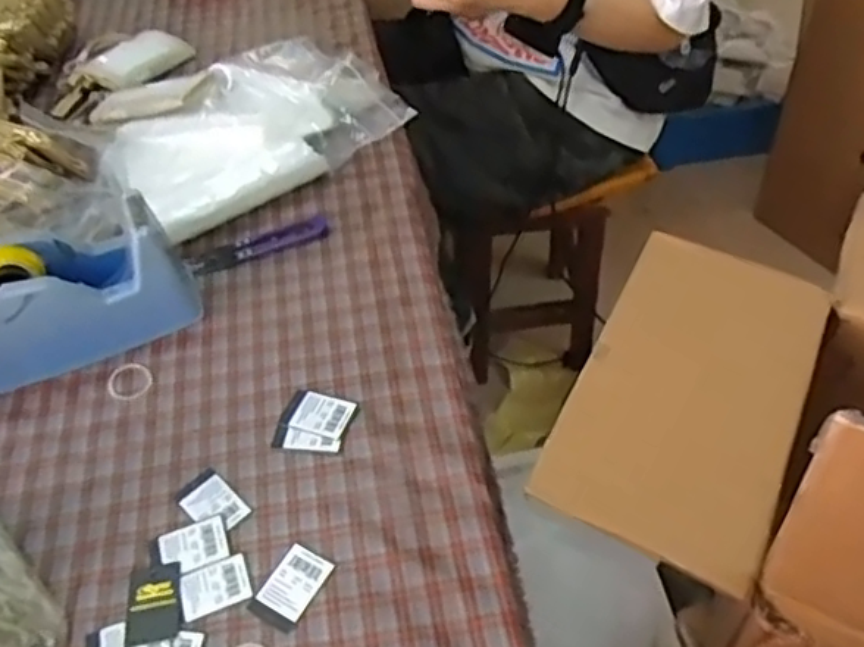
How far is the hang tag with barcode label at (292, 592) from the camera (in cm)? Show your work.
Edge pixels: (314, 552), (267, 622)
True size ≈ 5.1 cm
Size in the image = √((314 − 267)² + (622 − 552)²) = 84 px
Focal length ≈ 830 px
Depth = focal length × true size / size in the image = 830 × 5.1 / 84 = 50.4 cm
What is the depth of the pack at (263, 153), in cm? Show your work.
Edge pixels: (128, 183), (372, 67)
True size ≈ 25.8 cm
Size in the image = √((372 − 128)² + (183 − 67)²) = 270 px
Depth = focal length × true size / size in the image = 830 × 25.8 / 270 = 79.3 cm
